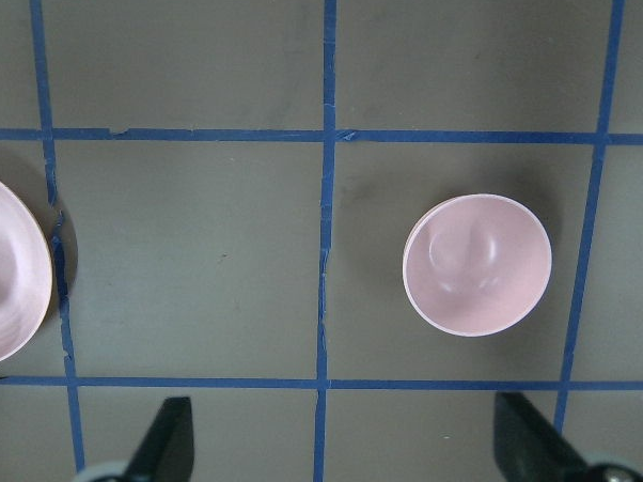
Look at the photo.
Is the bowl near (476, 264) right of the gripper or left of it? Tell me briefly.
Hmm, right.
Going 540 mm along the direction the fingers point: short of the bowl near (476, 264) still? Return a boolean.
false
